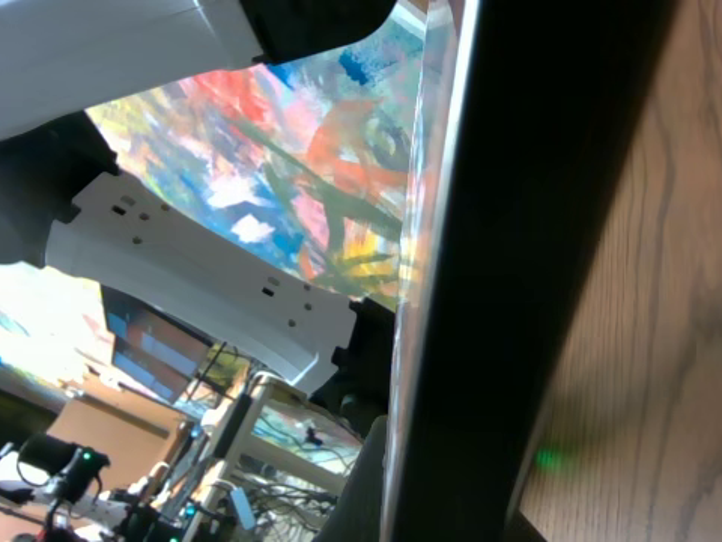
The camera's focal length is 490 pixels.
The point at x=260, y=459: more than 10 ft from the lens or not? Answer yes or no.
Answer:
no
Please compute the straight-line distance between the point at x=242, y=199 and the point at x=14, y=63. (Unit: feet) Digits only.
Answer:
3.5
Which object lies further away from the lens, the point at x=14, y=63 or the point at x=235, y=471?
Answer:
point at x=235, y=471
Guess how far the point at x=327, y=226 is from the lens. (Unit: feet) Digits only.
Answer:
4.1
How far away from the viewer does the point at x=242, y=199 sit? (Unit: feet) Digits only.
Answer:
4.2
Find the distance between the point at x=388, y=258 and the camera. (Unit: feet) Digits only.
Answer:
4.1
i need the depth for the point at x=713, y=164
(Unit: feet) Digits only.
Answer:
1.1
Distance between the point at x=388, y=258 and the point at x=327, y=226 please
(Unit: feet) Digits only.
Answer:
0.6
